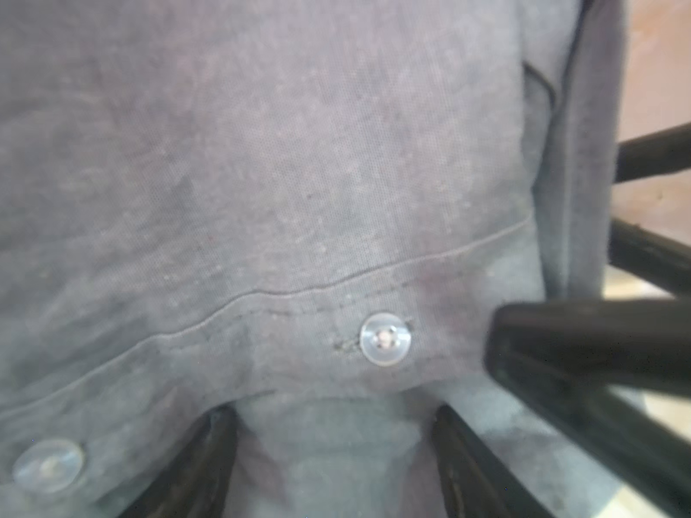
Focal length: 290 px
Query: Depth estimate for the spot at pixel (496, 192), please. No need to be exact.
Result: I'd estimate 0.07 m.
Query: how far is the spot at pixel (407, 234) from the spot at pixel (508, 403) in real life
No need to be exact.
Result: Around 0.06 m.
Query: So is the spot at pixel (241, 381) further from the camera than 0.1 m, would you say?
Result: No
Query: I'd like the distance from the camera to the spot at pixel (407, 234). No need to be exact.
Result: Somewhere near 0.07 m.
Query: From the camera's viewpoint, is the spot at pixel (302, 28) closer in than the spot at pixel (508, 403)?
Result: Yes
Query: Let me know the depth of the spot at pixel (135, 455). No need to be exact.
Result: It's about 0.07 m away.
